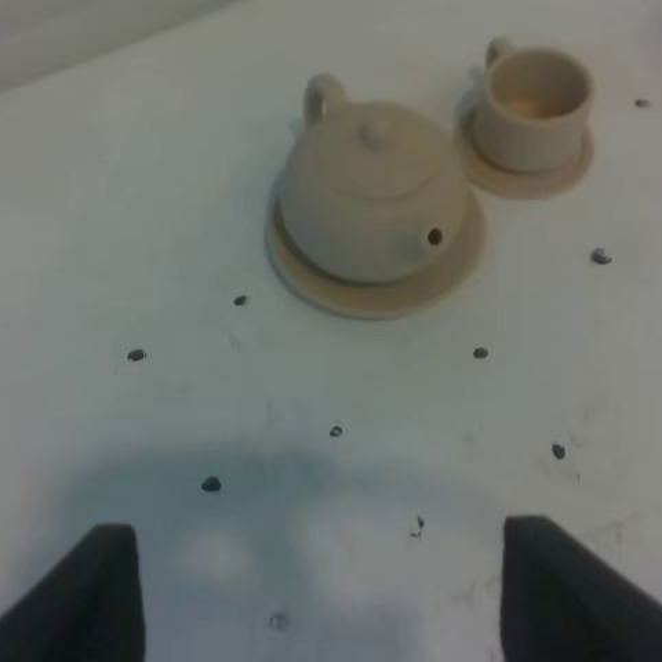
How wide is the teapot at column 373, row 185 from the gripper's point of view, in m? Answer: 0.083 m
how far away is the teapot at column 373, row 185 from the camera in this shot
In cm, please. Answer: 35.9 cm
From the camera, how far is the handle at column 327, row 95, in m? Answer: 0.399 m
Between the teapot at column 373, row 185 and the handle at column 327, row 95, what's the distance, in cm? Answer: 6.6 cm
